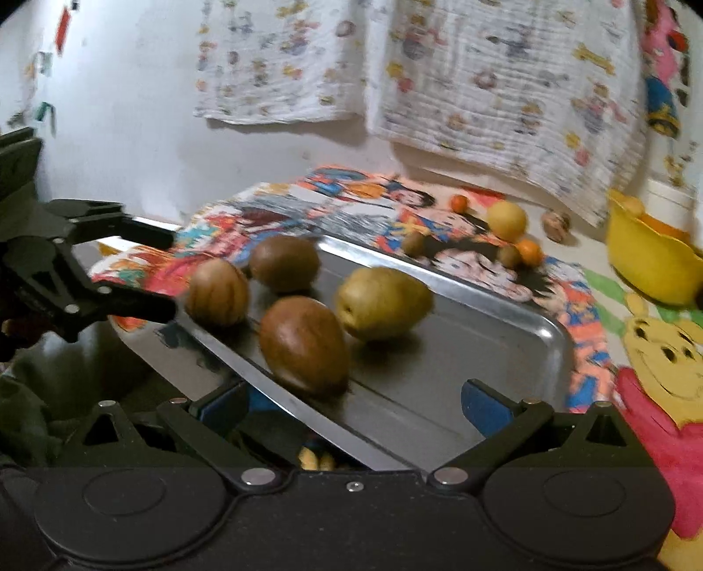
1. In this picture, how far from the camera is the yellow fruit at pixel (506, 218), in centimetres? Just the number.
39.8
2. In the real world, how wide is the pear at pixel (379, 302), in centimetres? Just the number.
5.0
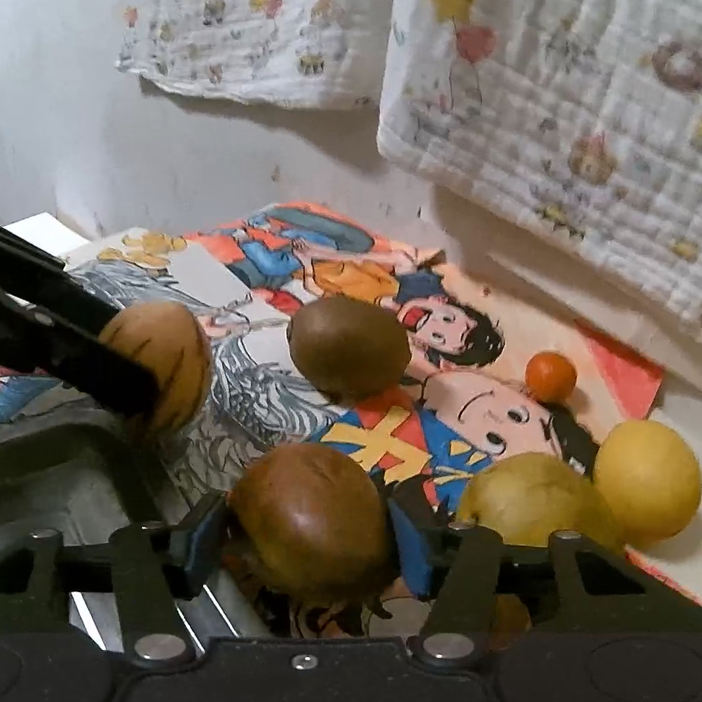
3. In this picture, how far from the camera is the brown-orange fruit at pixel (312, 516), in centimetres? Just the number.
12.7
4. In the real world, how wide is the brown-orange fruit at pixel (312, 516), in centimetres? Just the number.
3.8
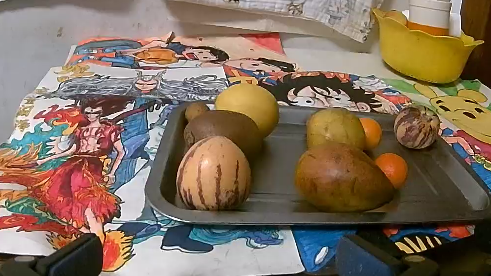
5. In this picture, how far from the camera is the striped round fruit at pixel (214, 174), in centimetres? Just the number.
24.0
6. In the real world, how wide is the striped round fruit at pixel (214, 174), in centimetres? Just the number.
5.0
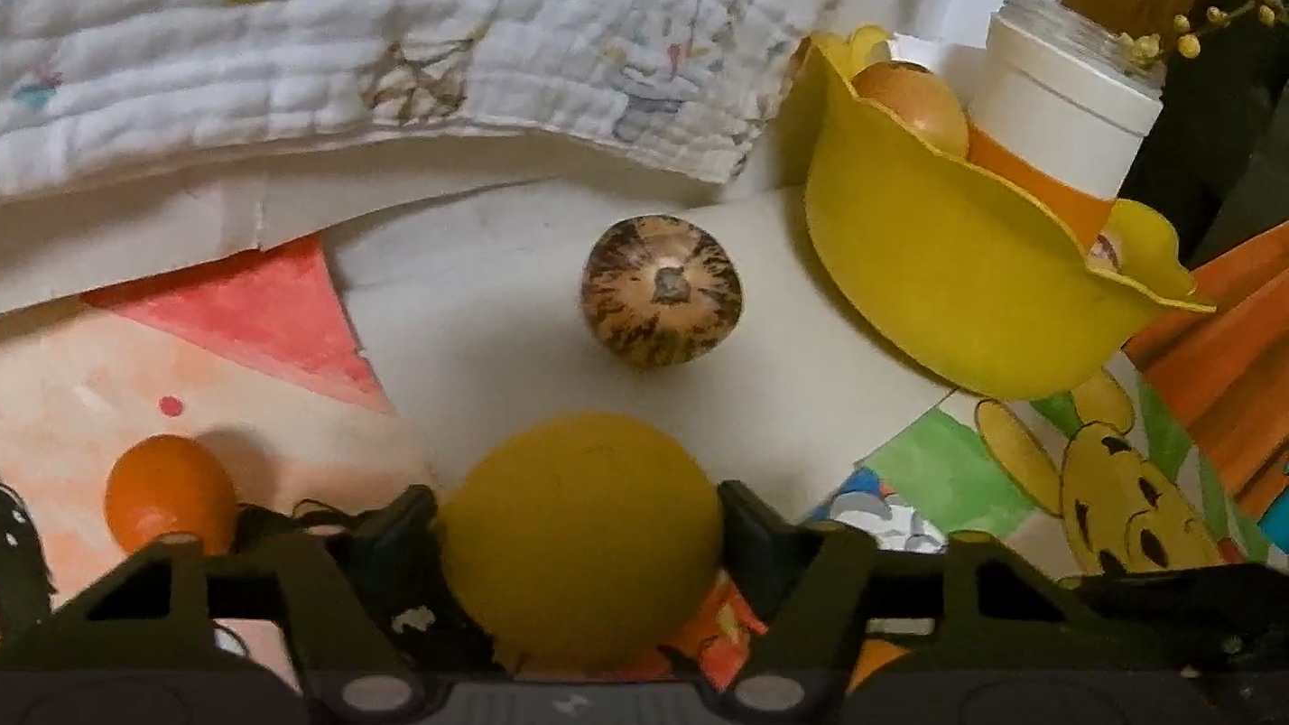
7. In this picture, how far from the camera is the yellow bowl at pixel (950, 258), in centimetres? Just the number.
21.2
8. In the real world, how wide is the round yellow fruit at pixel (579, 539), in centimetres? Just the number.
5.7
